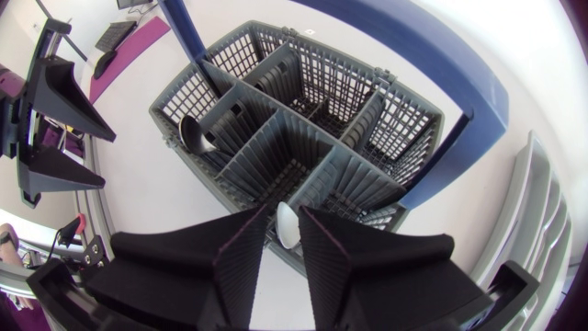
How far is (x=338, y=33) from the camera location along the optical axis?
0.339 meters

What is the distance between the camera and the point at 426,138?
0.136 metres

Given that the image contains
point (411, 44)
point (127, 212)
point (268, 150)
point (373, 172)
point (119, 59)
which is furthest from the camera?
point (119, 59)

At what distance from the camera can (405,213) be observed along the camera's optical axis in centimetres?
10.5

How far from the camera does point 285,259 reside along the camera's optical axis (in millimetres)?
107

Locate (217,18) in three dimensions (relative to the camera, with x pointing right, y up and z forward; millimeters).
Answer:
(-173, 344, 427)

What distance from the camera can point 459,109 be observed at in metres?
0.247

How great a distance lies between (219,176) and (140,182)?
237 mm

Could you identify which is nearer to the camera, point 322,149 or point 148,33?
point 322,149

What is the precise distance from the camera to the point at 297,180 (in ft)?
0.760

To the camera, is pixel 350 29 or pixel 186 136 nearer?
pixel 186 136

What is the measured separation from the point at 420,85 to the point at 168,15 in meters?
0.345

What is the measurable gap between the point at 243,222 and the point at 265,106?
111 mm

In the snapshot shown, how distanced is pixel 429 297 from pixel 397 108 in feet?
0.522

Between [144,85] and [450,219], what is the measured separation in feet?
1.980

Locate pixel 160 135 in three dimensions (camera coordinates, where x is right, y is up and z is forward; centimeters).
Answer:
(-21.0, 3.2, 30.5)

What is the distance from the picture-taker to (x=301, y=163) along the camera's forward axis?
22.5 cm

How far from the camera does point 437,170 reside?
6.4cm

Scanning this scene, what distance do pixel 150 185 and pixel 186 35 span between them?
0.233 m

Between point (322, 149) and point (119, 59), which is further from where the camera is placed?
point (119, 59)

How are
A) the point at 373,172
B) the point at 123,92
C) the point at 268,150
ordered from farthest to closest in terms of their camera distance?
1. the point at 123,92
2. the point at 268,150
3. the point at 373,172

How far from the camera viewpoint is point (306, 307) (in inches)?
7.36

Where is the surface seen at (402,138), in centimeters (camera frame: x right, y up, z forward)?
(11.3, 1.6, 17.9)
